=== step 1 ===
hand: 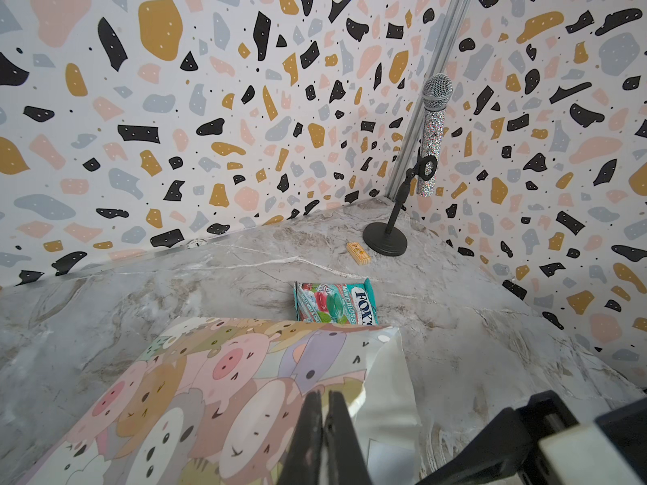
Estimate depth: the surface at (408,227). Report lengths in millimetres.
763 mm
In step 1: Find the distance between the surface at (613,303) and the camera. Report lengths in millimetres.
553 mm
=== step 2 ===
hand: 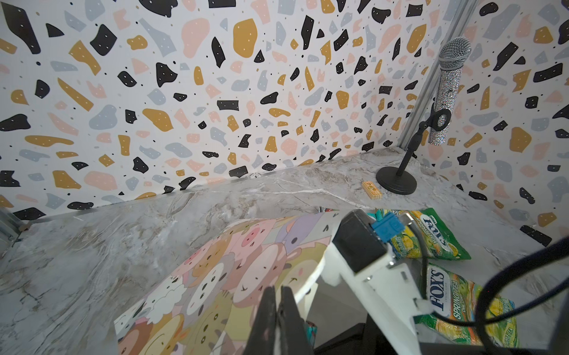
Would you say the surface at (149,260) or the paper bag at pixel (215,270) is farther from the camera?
the surface at (149,260)
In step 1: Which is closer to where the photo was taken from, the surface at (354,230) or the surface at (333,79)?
the surface at (333,79)
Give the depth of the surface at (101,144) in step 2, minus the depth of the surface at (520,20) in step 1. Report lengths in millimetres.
-148 mm
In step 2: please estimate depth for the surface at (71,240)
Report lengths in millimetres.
428 mm
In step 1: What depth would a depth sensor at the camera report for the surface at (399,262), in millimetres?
635 mm
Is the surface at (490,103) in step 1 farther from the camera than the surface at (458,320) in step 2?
yes
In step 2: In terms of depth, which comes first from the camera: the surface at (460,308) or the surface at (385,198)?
the surface at (460,308)
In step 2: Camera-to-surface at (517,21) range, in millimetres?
492 mm
